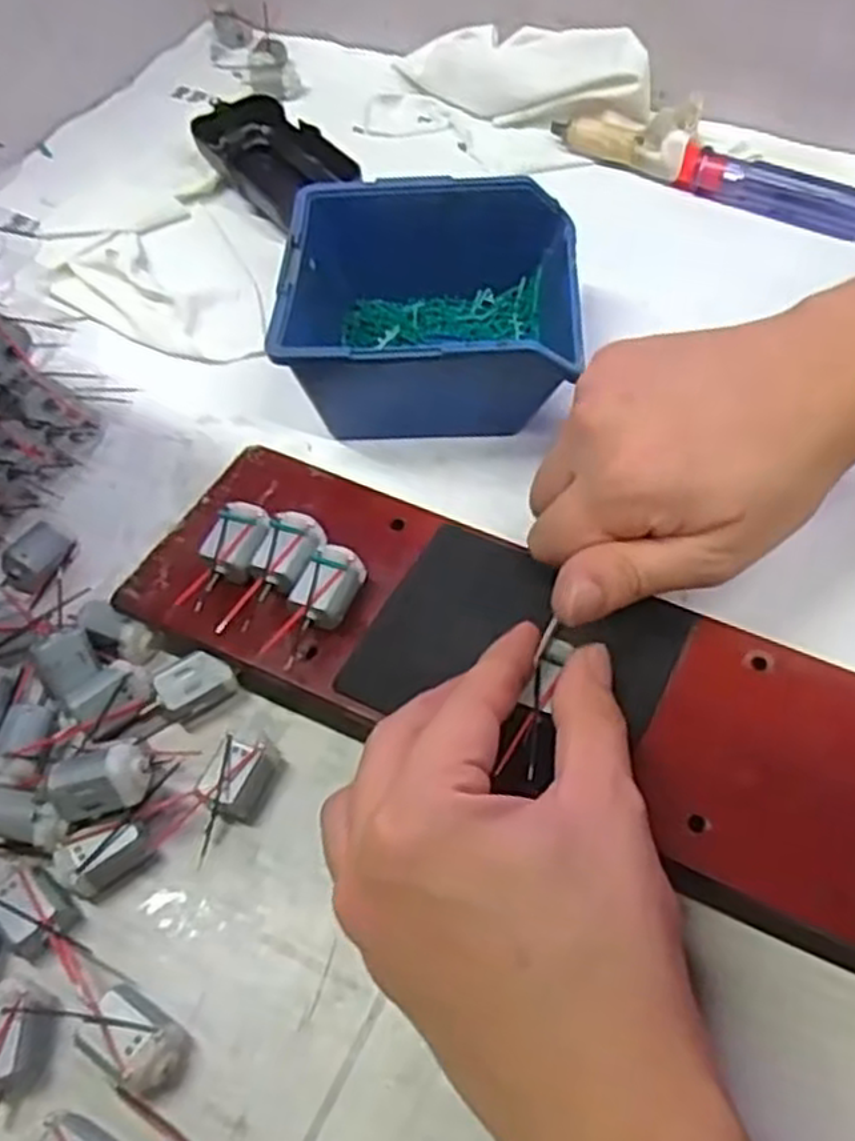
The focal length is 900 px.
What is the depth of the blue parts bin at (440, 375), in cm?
39.6
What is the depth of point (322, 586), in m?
0.306
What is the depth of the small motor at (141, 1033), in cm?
25.8
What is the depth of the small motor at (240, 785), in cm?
30.2
